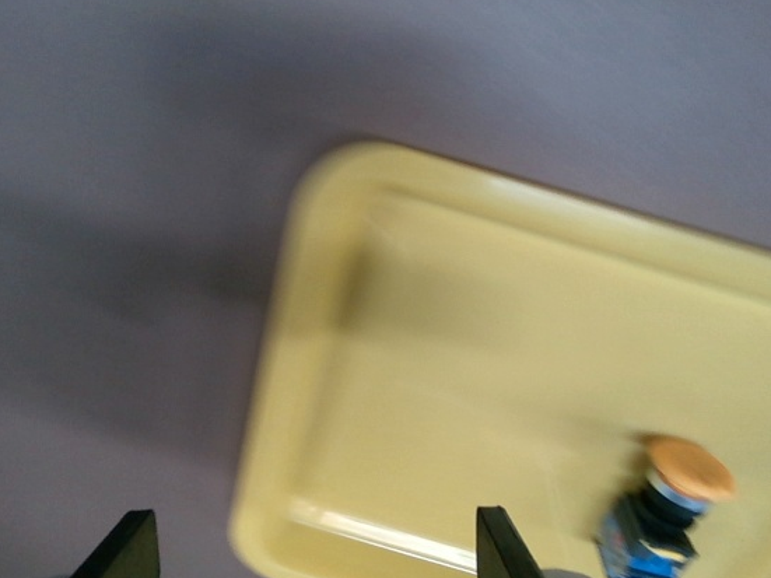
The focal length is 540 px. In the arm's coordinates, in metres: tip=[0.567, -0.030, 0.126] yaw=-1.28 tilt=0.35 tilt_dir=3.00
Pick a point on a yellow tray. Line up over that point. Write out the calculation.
Yellow tray: at (482, 335)
Spot straight below the gripper: (366, 334)
Offset right in the image ≈ 0.057 m
Offset up in the image ≈ 0.003 m
Image right, in the arm's axes = (cos(yaw), sin(yaw)) = (cos(-1.28), sin(-1.28)) = (0.287, -0.958)
Image up, in the arm's axes = (-sin(yaw), cos(yaw)) = (0.958, 0.287)
Move = offset right · image right + offset up · image up = 0.057 · (0.287, -0.958) + 0.003 · (0.958, 0.287) = (0.019, -0.054) m
New position = tip + move = (0.567, -0.030) + (0.019, -0.054) = (0.586, -0.084) m
Length of the move = √(0.019² + (-0.054)²) = 0.057 m
Already lined up (within 0.02 m)? 0.057 ≥ 0.02, so no
